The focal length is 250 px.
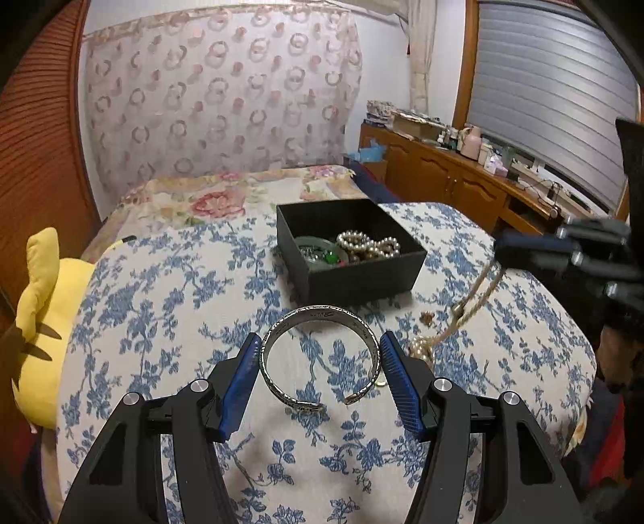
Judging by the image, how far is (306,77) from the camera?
5.084 ft

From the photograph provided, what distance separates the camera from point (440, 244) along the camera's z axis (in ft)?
1.18

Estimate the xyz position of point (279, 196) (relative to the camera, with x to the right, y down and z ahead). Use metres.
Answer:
(-0.194, -0.363, 1.104)

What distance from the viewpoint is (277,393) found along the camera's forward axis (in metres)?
0.11

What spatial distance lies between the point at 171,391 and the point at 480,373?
28.1 centimetres

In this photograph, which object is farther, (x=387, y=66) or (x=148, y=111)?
(x=387, y=66)

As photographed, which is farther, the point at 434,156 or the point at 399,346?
the point at 434,156

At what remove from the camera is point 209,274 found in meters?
0.27

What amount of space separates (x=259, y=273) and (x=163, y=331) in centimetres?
12.5

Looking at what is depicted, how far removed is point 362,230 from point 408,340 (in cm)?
17.6

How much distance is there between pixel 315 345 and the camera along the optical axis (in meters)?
0.21

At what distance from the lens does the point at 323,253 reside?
0.978 ft

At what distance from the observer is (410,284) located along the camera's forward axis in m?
0.26

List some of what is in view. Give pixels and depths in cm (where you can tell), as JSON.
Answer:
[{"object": "blue floral bedspread", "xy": [161, 321], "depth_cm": 20.8}, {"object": "black jewelry box", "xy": [350, 249], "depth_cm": 29.3}, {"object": "wooden dresser", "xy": [463, 177], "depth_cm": 126.0}, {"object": "necklace", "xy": [463, 318]}, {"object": "yellow plush toy", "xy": [39, 321]}, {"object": "silver cuff bracelet", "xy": [318, 315]}]

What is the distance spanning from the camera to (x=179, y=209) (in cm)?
93.7

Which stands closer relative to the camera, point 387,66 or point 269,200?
point 269,200

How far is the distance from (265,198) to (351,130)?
149.6 cm

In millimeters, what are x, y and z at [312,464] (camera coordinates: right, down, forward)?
(-7, 130, 134)
